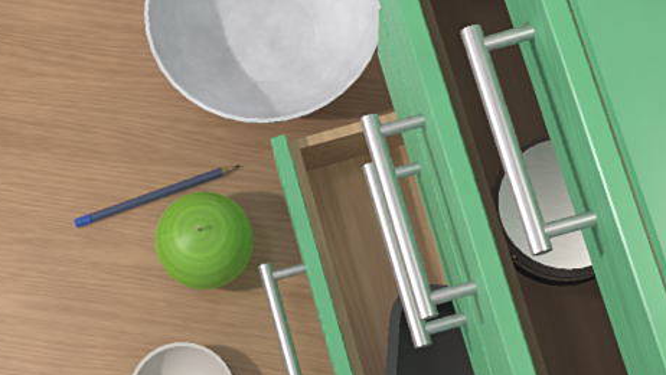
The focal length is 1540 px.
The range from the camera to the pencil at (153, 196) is 127.4 cm.
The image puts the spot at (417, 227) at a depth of 125.4 cm.
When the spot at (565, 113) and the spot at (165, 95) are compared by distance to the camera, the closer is the spot at (565, 113).
